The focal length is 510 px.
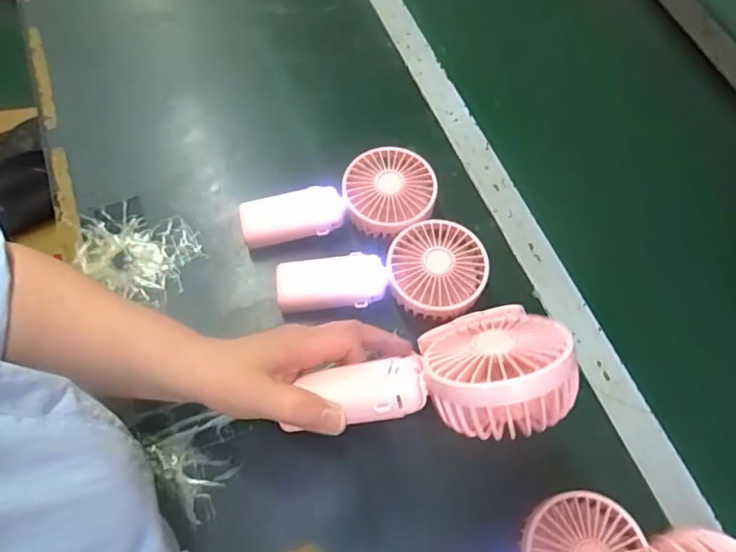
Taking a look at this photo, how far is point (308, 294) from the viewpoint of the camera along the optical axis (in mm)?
452

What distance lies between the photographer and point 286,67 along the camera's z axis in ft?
1.988

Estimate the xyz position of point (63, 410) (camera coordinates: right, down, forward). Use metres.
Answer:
(-0.165, 0.073, 0.285)

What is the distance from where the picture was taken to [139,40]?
1.987 ft

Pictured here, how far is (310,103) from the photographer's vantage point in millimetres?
605

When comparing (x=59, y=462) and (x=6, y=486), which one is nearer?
(x=6, y=486)

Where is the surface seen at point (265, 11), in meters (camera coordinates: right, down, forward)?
(-0.121, -0.315, 0.617)

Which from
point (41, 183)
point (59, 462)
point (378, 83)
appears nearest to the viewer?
point (59, 462)

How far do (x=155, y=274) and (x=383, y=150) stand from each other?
0.790 ft

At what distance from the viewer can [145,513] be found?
0.930 ft

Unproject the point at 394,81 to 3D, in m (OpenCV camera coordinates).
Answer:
(0.032, -0.226, 0.597)

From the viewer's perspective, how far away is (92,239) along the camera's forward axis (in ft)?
1.583

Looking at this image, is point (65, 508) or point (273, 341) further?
point (273, 341)

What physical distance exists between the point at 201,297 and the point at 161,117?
0.251 m

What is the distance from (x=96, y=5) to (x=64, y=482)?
0.578 metres

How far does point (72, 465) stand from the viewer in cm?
25.8

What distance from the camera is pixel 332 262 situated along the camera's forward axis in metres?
0.459

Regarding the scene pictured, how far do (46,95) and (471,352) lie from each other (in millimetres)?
512

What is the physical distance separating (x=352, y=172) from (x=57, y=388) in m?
0.297

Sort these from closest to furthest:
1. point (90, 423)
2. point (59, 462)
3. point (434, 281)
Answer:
1. point (59, 462)
2. point (90, 423)
3. point (434, 281)

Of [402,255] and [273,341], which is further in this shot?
[402,255]

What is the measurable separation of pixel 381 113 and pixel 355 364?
354 millimetres

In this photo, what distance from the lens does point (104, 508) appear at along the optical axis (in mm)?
261
